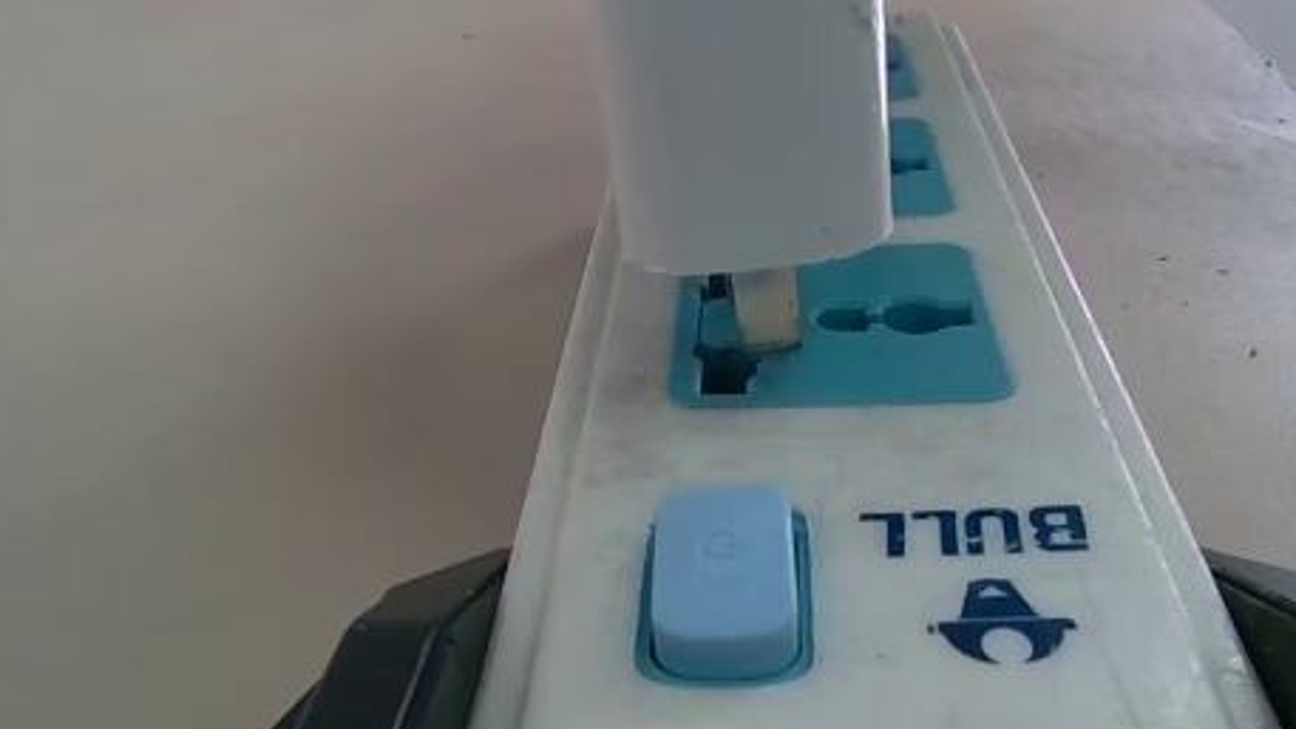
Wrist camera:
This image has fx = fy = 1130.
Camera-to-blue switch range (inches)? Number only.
3.3

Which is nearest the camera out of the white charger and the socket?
white charger

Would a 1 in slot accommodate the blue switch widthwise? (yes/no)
Yes

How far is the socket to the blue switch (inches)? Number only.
1.6

